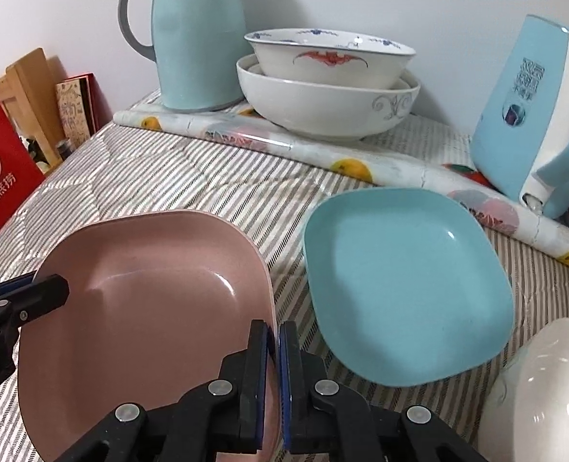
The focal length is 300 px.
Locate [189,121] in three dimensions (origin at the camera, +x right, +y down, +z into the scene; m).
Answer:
(-0.106, -0.125, 0.308)

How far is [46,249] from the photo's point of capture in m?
0.226

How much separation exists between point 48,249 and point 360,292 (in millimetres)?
287

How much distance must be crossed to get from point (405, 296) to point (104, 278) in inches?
7.64

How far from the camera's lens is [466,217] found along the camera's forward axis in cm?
20.2

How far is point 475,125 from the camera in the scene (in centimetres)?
34.2

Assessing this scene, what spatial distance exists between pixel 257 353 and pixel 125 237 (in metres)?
0.107

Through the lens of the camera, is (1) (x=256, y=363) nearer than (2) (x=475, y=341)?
Yes

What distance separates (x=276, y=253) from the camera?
0.218 metres

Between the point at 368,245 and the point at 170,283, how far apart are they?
0.139 m

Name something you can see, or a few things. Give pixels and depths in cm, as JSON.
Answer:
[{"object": "pink plate", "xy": [152, 310], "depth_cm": 14.3}]

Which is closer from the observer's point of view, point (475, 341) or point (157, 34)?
point (475, 341)

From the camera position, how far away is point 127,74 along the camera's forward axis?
1.693ft

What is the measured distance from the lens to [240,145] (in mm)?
293

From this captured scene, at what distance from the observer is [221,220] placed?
14.2 cm

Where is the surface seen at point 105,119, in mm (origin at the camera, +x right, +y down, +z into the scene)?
(-462, -303, 639)

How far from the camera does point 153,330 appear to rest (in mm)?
138

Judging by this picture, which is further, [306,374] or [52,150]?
[52,150]
